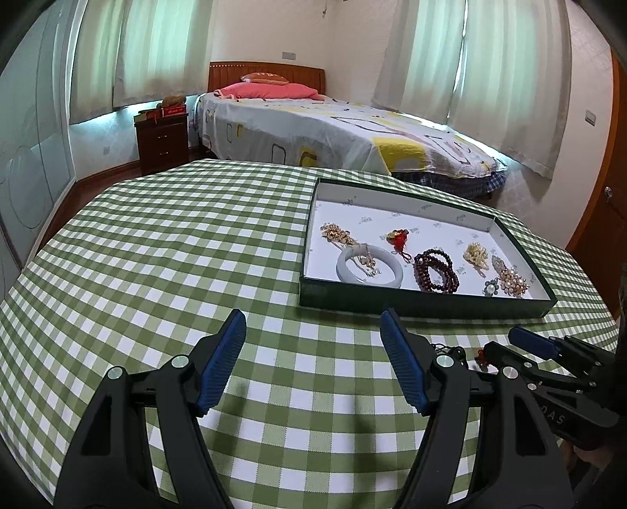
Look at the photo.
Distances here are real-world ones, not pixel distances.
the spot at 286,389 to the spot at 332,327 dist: 65 mm.
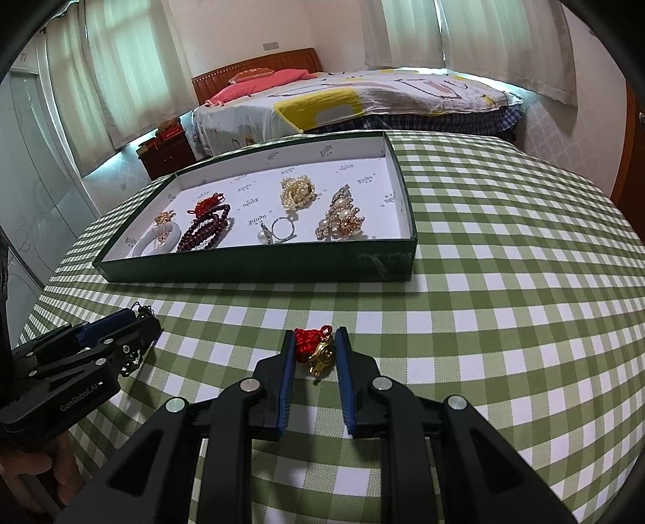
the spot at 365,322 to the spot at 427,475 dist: 100 mm.
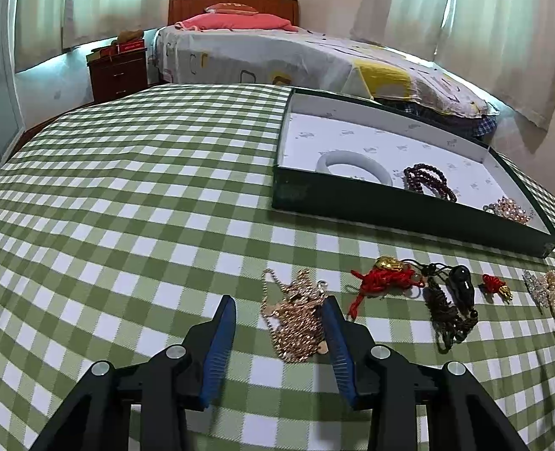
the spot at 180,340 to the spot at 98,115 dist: 392 mm.
